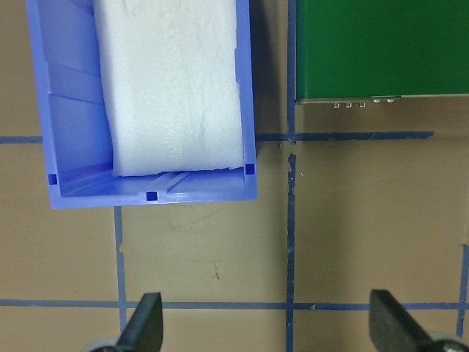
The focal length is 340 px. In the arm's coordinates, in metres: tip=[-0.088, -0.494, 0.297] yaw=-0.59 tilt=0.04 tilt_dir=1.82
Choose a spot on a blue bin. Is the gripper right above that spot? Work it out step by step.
Blue bin: at (66, 55)
Where the gripper would land: (253, 199)
Error right in the image ≈ -0.189 m
Error up in the image ≈ 0.168 m
Image right, in the arm's axes = (cos(yaw), sin(yaw)) = (cos(-0.59), sin(-0.59)) = (0.831, -0.556)
Image up, in the arm's axes = (-sin(yaw), cos(yaw)) = (0.556, 0.831)
Move = error right · image right + error up · image up = -0.189 · (0.831, -0.556) + 0.168 · (0.556, 0.831) = (-0.064, 0.245) m
New position = tip + move = (-0.088, -0.494) + (-0.064, 0.245) = (-0.152, -0.249) m
Length of the move = √((-0.064)² + 0.245²) = 0.253 m
Lined up (within 0.02 m)? 0.253 ≥ 0.02, so no
